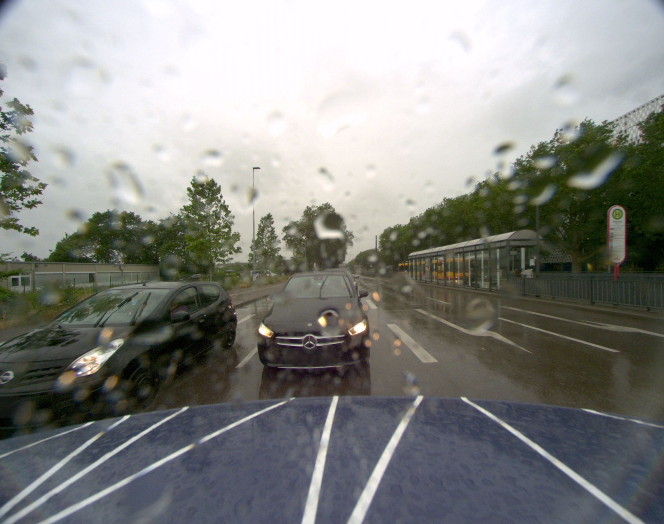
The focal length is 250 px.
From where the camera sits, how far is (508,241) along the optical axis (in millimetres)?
11915

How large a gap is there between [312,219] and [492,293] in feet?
151

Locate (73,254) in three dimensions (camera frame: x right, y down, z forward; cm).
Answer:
(-5860, -163, 5787)

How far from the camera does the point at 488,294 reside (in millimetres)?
13043

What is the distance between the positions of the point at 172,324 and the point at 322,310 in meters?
2.34

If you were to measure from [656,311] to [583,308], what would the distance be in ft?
5.30

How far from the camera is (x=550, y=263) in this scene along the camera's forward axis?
65925 millimetres

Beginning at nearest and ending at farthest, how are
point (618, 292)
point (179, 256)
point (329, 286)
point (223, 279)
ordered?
point (329, 286), point (618, 292), point (223, 279), point (179, 256)

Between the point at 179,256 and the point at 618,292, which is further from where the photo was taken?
the point at 179,256

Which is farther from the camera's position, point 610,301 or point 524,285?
point 524,285

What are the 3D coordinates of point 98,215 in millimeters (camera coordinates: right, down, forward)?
(-49994, -9838, 55032)

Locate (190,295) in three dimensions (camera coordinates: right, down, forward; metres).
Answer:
(-2.46, 0.58, 4.37)

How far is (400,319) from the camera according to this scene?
8011 mm

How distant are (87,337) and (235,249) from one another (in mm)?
17917

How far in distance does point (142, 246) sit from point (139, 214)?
1200cm

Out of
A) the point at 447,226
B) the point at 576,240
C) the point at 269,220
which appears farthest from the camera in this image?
the point at 447,226

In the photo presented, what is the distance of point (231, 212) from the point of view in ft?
63.4

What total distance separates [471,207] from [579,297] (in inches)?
1486

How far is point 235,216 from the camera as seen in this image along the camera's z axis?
19.7 m

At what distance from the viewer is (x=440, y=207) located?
64.8m

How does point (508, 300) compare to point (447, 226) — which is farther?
point (447, 226)

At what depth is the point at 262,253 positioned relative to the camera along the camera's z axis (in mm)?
30458

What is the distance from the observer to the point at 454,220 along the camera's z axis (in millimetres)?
50161
